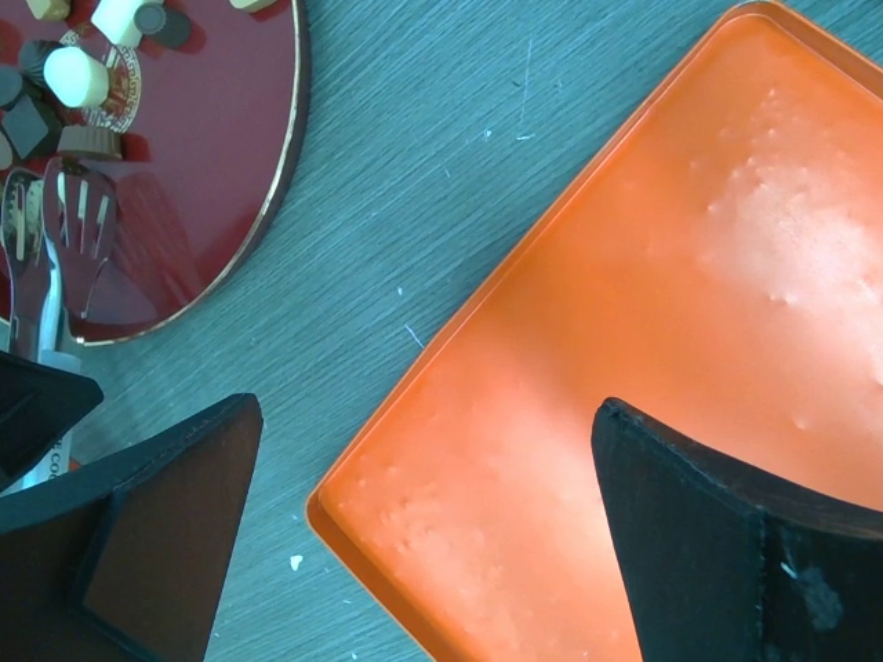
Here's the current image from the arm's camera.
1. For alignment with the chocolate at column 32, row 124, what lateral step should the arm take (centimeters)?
Left 22.6cm
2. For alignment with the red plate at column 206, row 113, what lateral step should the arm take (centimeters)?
Left 12.0cm
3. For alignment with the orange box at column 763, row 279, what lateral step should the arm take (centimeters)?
Right 14.4cm
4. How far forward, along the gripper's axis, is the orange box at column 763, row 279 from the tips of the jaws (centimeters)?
9.9cm
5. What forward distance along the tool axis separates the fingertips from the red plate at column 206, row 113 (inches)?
8.7in
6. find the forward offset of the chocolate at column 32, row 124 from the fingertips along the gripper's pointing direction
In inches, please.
9.1in
